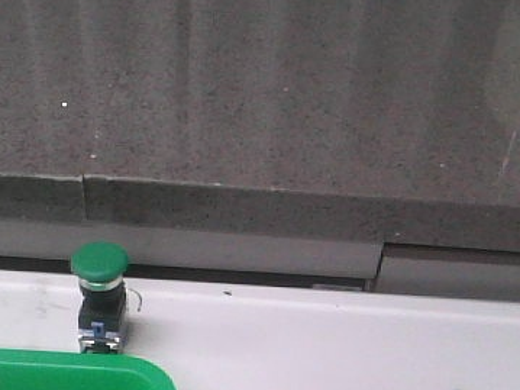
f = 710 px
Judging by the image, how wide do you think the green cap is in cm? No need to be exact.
4

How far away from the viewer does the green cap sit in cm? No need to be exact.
47

